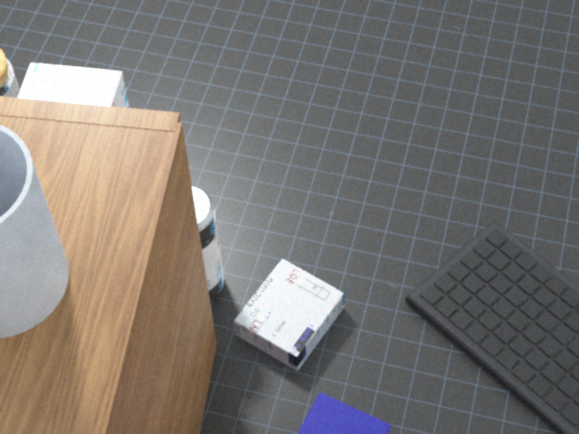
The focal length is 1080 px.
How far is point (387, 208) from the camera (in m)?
1.119
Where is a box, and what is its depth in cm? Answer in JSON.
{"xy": [289, 314], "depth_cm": 101.7}
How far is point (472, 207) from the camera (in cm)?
111.8
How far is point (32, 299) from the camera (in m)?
0.648
